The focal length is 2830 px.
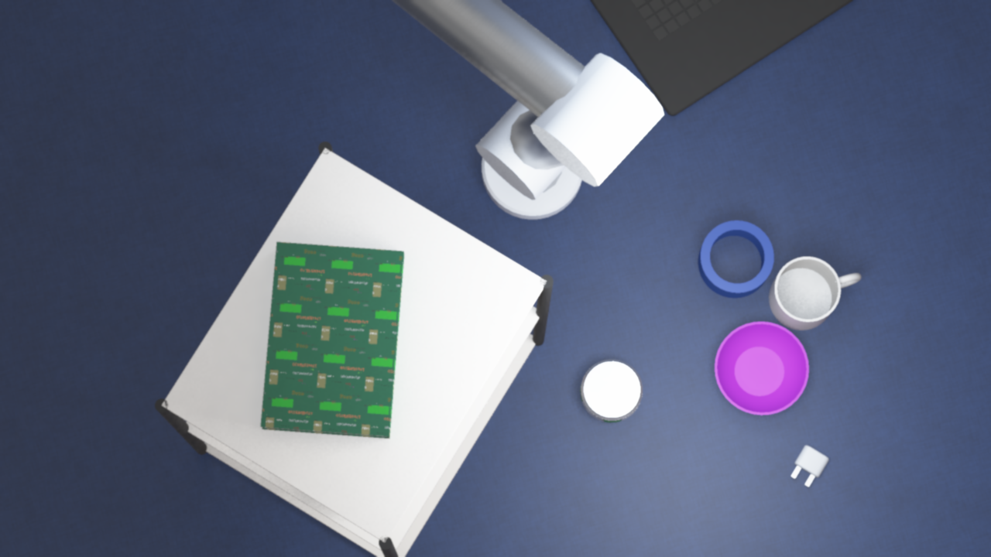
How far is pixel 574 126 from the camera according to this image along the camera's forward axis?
3334mm

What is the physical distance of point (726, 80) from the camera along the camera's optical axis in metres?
3.995

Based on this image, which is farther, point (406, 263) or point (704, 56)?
point (704, 56)

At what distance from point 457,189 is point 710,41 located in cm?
41.5

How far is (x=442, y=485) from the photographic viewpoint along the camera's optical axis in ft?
12.789

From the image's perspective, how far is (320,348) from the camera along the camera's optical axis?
3.406m

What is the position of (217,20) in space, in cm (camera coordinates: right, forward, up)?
(-39.4, 401.7, 36.6)

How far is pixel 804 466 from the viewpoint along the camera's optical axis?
12.804 feet

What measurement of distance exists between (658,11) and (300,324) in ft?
2.867

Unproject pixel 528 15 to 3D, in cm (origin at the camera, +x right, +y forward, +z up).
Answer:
(4.7, 402.1, 37.3)

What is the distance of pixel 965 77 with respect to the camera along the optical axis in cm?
401.0

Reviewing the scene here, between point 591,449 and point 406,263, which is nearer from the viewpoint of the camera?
point 406,263

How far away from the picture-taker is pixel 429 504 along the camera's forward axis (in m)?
3.894

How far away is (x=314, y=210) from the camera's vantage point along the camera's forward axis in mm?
3461

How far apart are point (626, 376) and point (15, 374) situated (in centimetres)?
84.9

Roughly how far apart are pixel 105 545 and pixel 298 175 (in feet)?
1.908
